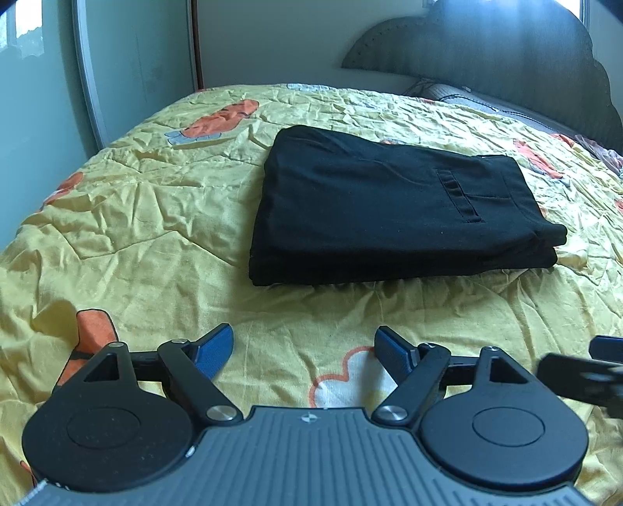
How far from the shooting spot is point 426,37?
0.971 metres

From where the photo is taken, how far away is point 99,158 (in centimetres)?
32.5

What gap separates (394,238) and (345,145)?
156 mm

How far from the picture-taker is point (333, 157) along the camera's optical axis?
10.81 inches

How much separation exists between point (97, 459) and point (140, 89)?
1.178 m

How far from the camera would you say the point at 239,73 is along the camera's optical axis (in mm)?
1212

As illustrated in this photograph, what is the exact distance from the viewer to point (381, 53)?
1.073 m

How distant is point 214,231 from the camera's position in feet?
0.726

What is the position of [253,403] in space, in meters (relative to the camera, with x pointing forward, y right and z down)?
(0.135, -0.028, 0.072)

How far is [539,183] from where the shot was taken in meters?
0.335

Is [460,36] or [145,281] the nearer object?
[145,281]

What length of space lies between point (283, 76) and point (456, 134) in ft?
3.659

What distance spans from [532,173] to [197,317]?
1.694 ft

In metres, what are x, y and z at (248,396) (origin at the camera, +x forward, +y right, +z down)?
(0.137, -0.031, 0.069)

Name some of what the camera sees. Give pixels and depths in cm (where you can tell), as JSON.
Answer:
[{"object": "yellow patterned bedspread", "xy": [156, 218], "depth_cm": 23.3}, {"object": "pale green wardrobe", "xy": [39, 97]}, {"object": "pillow", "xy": [448, 92], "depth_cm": 93.8}, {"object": "grey padded headboard", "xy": [506, 58], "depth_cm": 92.0}]

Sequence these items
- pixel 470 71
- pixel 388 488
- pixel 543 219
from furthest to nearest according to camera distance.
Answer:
pixel 470 71 > pixel 543 219 > pixel 388 488

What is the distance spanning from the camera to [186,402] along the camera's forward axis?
2.53 inches

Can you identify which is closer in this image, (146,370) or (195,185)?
(146,370)
